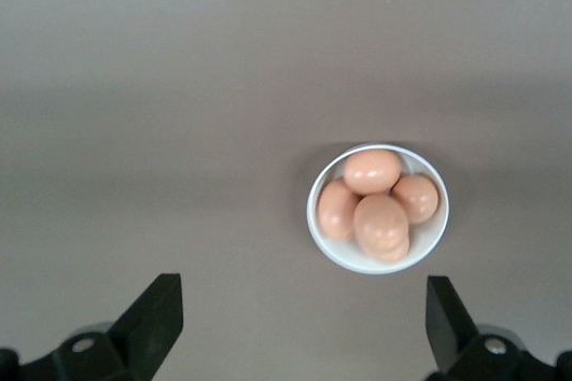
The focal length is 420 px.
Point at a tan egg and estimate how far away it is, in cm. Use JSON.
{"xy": [338, 201], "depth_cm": 35.2}
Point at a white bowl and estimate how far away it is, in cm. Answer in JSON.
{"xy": [346, 254], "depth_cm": 37.0}
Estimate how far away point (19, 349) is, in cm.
45.8
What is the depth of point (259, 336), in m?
0.447
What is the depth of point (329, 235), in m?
0.356
